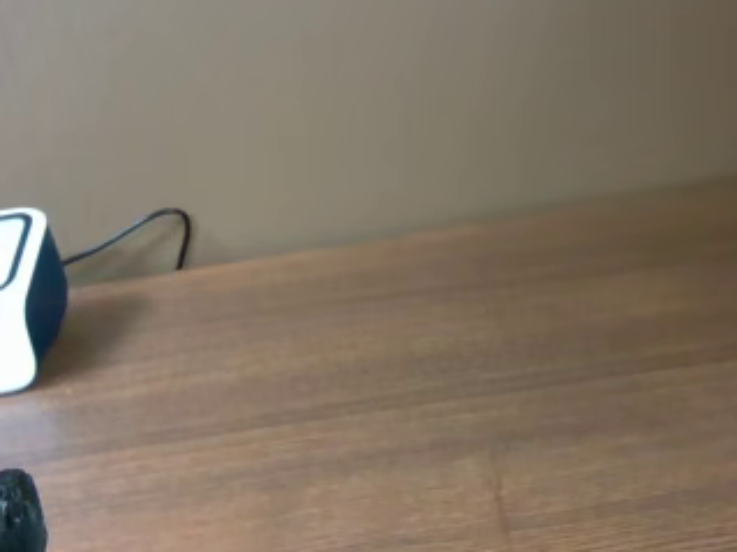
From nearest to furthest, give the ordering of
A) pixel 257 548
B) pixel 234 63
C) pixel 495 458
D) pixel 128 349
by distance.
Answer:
pixel 257 548, pixel 495 458, pixel 128 349, pixel 234 63

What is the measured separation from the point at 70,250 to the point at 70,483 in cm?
28.0

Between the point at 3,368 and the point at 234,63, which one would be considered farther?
the point at 234,63

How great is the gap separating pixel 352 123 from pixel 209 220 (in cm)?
14.7

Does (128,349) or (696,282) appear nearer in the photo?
(696,282)

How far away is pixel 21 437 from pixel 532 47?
0.458 meters

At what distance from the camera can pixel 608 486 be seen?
350 millimetres

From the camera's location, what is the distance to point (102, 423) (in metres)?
0.461

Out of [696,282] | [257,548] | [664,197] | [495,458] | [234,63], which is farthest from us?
[664,197]

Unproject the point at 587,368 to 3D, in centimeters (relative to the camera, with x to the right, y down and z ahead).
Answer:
(12.8, 5.3, 43.2)

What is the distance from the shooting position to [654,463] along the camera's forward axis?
0.357 metres

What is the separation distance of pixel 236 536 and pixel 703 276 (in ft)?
1.128

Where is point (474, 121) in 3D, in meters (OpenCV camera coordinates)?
(0.089, -0.129, 0.614)

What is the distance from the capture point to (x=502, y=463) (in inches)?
14.80

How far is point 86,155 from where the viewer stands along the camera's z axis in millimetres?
609

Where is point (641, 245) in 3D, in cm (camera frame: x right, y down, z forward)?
(20.6, -2.3, 55.5)

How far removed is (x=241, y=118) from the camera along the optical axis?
1.978 ft

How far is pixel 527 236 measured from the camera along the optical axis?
597 millimetres

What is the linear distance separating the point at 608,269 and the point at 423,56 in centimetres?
22.1

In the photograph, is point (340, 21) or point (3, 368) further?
point (340, 21)

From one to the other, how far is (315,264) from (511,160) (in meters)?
0.188

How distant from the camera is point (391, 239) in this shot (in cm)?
63.2

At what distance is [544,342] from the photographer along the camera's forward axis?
463mm
